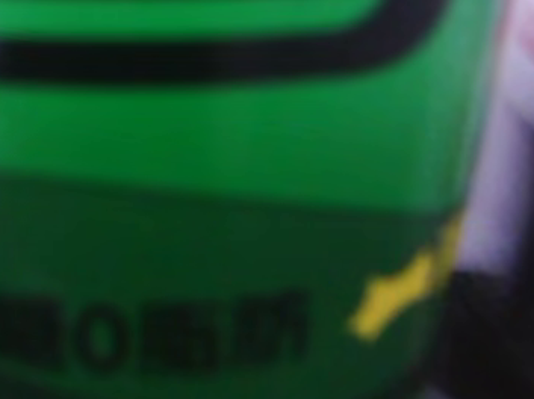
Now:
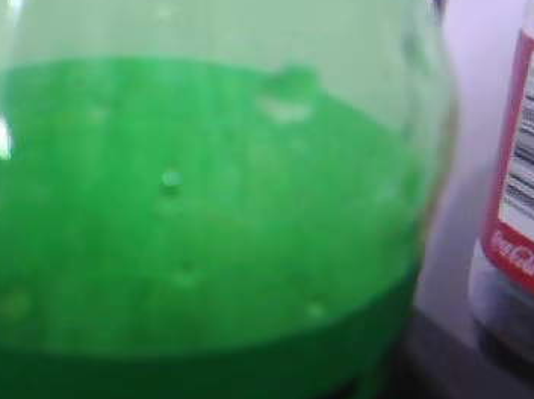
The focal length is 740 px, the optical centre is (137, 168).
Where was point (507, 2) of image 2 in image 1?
out of view
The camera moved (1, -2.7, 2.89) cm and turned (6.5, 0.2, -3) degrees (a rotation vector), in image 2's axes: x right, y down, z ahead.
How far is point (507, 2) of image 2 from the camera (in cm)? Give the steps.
Match in image 1: out of view, so can't triangulate
Estimated depth ~ 22.5 cm
